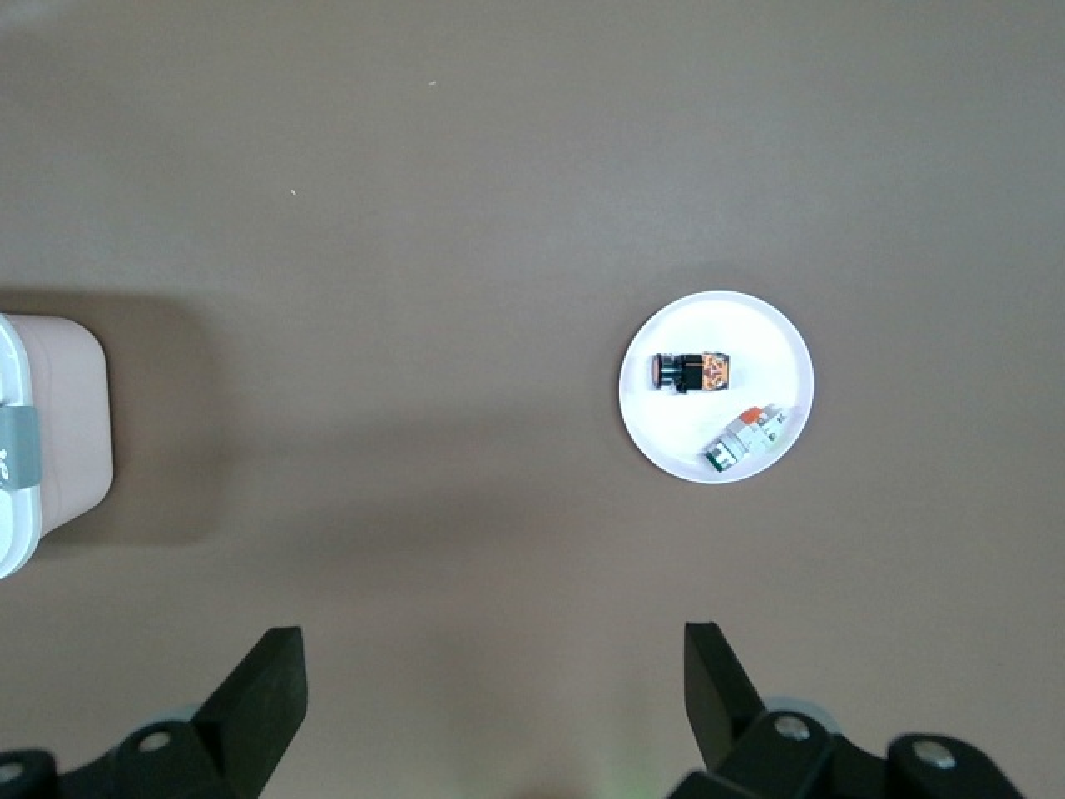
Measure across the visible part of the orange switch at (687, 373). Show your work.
Real size: about 7.1 cm
Opposite edges: (651, 373), (728, 373)
Size in pixels = 728 - 651 = 77 px
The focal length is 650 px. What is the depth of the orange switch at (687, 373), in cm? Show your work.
Distance from the camera = focal length * real size / size in pixels = 650 * 7.1 / 77 = 59.9 cm
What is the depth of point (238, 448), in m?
0.650
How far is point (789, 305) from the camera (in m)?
0.619
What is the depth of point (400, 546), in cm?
66.1
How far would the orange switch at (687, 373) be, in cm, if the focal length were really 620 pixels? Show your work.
Distance from the camera = focal length * real size / size in pixels = 620 * 7.1 / 77 = 57.2 cm
